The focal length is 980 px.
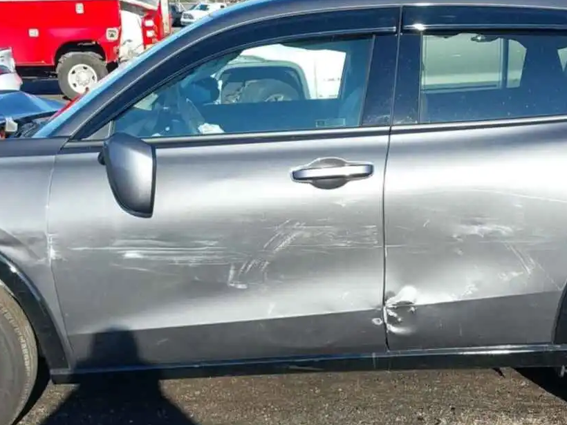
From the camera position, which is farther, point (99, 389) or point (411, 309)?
point (99, 389)

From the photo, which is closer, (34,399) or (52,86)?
(34,399)

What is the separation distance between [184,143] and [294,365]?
0.99 m

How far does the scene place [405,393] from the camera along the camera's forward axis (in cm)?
455

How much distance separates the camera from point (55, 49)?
17774 mm

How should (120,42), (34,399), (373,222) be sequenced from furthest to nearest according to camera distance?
(120,42)
(34,399)
(373,222)

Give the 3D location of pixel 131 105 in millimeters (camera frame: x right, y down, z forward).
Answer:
(-602, -422, 3893)

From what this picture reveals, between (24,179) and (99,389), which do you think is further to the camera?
(99,389)

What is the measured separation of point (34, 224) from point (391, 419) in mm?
1755

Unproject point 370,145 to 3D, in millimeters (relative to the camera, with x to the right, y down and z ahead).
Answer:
(336, -256, 3776)

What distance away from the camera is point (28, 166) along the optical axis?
150 inches

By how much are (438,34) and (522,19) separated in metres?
0.36

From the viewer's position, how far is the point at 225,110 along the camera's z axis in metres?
3.93

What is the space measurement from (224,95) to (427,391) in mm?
1716

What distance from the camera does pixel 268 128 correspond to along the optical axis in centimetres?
389

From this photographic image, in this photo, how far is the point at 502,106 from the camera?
3896mm

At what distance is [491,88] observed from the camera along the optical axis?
3.95 meters

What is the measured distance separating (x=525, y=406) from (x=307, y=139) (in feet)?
5.44

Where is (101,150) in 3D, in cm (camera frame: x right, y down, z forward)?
(-70, -24, 378)

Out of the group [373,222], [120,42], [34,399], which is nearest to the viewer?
[373,222]

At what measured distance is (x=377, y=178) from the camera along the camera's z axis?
375cm

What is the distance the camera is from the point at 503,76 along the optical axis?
3.99 m

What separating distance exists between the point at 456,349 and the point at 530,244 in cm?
52
